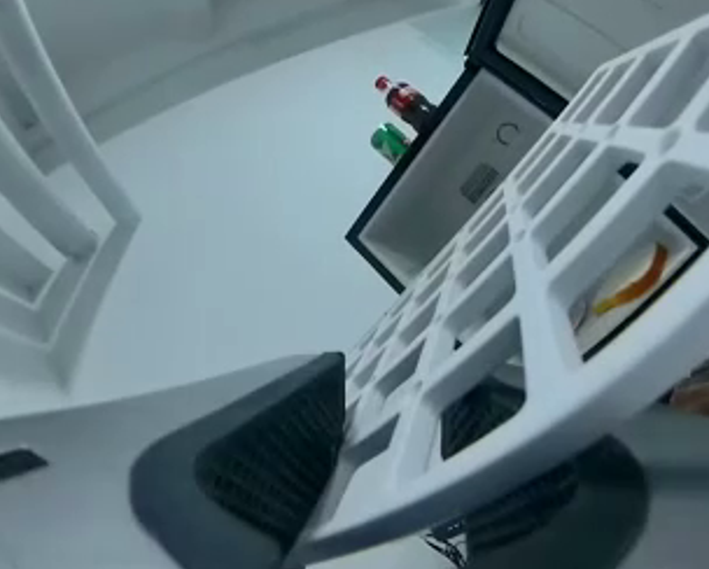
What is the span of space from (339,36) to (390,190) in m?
2.010

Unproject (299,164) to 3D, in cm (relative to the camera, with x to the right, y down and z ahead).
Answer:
(-24.2, -50.0, 142.9)

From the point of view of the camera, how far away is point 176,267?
1227mm

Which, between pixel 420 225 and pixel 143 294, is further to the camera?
pixel 143 294

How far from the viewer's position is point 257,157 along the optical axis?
1430mm

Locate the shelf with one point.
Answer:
(675, 159)

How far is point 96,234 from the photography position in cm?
123.2

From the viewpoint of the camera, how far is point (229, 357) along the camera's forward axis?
113.2cm

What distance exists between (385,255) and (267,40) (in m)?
2.038

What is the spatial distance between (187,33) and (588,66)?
2484mm

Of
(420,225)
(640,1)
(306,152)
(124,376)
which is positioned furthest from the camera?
(306,152)

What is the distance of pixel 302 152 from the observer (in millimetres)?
1455

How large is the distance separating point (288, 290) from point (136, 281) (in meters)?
0.553

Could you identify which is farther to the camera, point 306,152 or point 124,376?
point 306,152

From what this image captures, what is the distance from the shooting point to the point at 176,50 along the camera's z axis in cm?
176.8

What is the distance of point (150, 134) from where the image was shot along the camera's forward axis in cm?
144.7

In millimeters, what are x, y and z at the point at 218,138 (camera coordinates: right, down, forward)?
(-636, -630, 1460)

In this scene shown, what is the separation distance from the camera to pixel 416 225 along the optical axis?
79.7 cm
